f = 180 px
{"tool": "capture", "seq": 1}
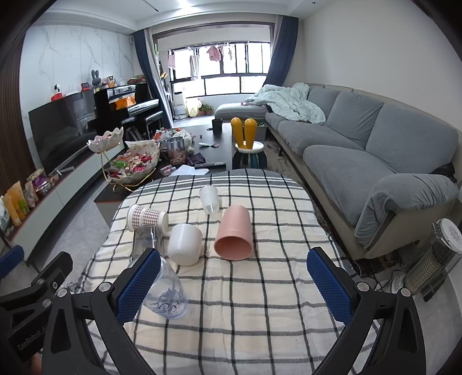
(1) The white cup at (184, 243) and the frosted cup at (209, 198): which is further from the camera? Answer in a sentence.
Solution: Ranking the white cup at (184, 243) and the frosted cup at (209, 198) by depth, the farther comes out as the frosted cup.
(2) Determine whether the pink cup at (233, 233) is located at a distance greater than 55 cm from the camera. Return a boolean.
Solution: false
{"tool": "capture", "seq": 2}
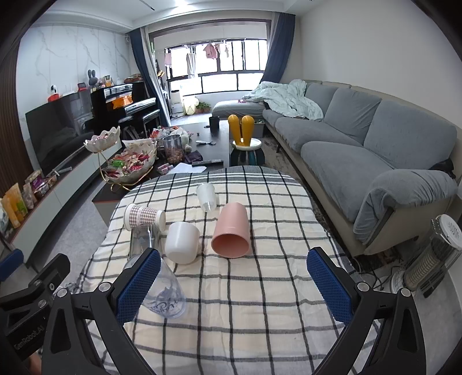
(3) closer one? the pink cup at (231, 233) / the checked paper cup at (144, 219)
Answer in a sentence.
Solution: In the comparison between the pink cup at (231, 233) and the checked paper cup at (144, 219), the closer to the camera is the pink cup.
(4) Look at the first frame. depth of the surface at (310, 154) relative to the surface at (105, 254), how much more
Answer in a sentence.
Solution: The additional distance from the camera to the surface at (310, 154), beyond the surface at (105, 254), is 71.5 cm.
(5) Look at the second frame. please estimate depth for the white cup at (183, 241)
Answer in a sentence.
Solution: In camera coordinates, the white cup at (183, 241) has a depth of 31.7 cm.
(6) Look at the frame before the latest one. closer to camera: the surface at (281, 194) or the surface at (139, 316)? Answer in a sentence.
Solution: When the surface at (281, 194) and the surface at (139, 316) are compared by distance to the camera, the closer is the surface at (139, 316).
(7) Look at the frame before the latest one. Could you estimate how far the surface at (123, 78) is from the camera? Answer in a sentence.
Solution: From where the picture was taken, the surface at (123, 78) is about 224.5 cm away.
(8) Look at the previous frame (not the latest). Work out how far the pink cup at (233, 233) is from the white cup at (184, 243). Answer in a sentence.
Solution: The Euclidean distance from the pink cup at (233, 233) to the white cup at (184, 243) measures 9.4 cm.
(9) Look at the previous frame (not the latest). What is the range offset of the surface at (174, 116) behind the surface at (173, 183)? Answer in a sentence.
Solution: The front-to-back separation from the surface at (173, 183) back to the surface at (174, 116) is 359.8 cm.
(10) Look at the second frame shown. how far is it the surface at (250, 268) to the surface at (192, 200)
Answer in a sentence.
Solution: The direct distance between the surface at (250, 268) and the surface at (192, 200) works out to 26.6 cm.
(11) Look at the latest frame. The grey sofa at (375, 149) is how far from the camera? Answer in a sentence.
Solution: The grey sofa at (375, 149) is at a depth of 98.7 cm.
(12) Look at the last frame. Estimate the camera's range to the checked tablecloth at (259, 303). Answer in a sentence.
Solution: The checked tablecloth at (259, 303) is at a depth of 26.6 cm.
